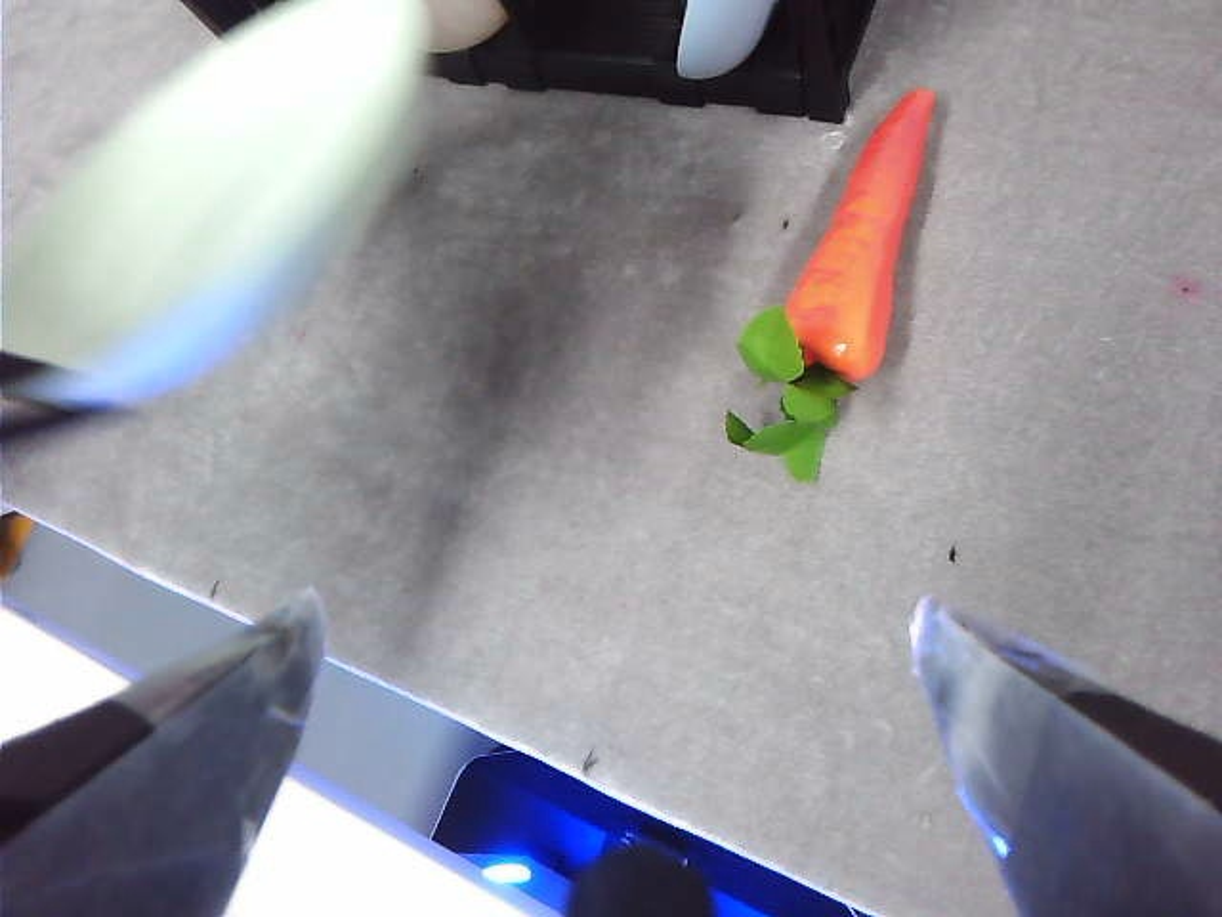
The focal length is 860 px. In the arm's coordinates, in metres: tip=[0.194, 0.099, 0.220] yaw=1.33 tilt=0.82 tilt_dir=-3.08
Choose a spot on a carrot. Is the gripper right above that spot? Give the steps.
Carrot: pixel (863, 251)
Spot straight below the gripper: (795, 743)
Offset right in the image ≈ 0.045 m
Offset up in the image ≈ 0.182 m
Image right, in the arm's axes = (cos(yaw), sin(yaw)) = (cos(1.33), sin(1.33)) = (0.238, 0.971)
Image up, in the arm's axes = (-sin(yaw), cos(yaw)) = (-0.971, 0.238)
Move = offset right · image right + offset up · image up = 0.045 · (0.238, 0.971) + 0.182 · (-0.971, 0.238) = (-0.166, 0.087) m
Target = tip + move = (0.194, 0.099) + (-0.166, 0.087) = (0.028, 0.186) m
Length of the move = √((-0.166)² + 0.087²) = 0.187 m
Lined up (within 0.02 m)? 0.187 ≥ 0.02, so no
